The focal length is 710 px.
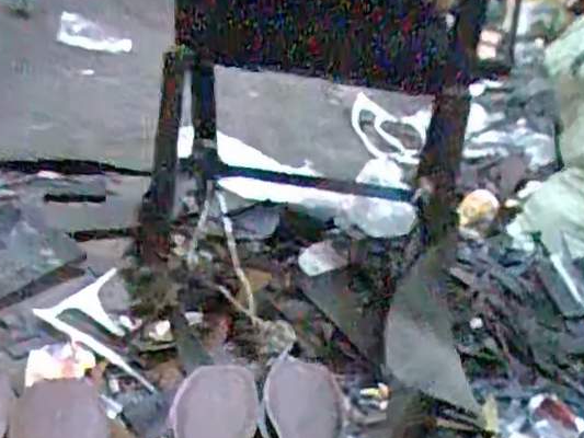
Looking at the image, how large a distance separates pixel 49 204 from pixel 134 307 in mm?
327

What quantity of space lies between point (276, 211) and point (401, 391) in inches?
17.24

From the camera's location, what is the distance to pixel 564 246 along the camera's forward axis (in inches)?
42.80

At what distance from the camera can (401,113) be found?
1.605m

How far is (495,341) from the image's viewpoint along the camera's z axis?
92.6 cm

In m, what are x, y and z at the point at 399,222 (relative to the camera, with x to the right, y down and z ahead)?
(0.170, 0.006, 1.121)

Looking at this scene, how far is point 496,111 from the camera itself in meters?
1.645

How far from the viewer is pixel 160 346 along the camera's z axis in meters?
0.949

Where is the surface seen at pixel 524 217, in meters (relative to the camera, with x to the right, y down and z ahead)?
(0.400, -0.003, 1.203)

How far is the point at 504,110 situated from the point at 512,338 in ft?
2.805

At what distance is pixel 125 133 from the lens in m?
1.218

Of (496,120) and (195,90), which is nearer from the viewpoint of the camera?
(195,90)

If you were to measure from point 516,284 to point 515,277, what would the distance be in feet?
0.066

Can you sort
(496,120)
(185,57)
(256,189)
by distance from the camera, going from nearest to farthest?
(185,57), (256,189), (496,120)

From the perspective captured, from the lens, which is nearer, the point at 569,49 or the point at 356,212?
the point at 356,212

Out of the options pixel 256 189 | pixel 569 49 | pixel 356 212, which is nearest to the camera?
pixel 356 212

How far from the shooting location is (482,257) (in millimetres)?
1105

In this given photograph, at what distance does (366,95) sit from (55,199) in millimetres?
687

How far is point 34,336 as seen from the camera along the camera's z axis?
94.5cm

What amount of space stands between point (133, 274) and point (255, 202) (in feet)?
0.955

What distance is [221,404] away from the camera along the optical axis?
32.09 inches

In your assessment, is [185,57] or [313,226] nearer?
[185,57]

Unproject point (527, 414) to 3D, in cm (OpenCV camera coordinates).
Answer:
(28.3, 23.5, 82.8)
